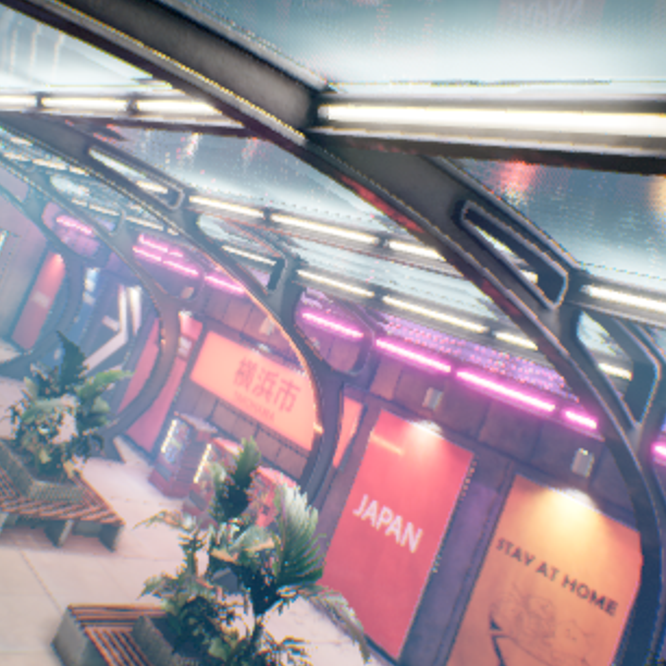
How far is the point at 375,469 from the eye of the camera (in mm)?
16125

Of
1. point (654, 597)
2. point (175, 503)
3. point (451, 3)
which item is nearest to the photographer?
point (654, 597)

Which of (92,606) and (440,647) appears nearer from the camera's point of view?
(92,606)

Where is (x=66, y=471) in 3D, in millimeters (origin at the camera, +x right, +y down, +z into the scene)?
(-5666, 2849, 14831)

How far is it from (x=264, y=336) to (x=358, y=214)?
99.0 feet

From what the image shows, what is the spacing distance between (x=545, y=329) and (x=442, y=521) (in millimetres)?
8943

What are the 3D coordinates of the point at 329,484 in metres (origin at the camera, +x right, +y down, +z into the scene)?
(-0.12, 3.50, 17.07)

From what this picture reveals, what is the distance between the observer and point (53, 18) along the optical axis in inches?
120

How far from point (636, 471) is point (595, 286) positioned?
10.8 ft

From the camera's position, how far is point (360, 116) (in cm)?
387

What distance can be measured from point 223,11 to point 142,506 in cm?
1767

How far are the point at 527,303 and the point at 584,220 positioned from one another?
33489 mm

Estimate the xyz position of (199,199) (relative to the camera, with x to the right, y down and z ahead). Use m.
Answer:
(-2.26, -2.29, 11.42)

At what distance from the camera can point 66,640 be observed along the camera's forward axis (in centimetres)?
1028

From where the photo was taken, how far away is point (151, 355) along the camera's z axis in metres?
23.3

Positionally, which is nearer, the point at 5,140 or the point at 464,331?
the point at 464,331

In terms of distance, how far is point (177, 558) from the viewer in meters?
15.5

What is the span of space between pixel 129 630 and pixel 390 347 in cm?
767

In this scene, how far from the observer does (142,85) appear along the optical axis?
32.7 meters

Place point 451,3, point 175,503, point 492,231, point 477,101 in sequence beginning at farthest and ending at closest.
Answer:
point 175,503
point 451,3
point 492,231
point 477,101

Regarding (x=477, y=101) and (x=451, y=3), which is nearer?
(x=477, y=101)

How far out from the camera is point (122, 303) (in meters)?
25.5

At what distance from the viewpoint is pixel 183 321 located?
890 inches
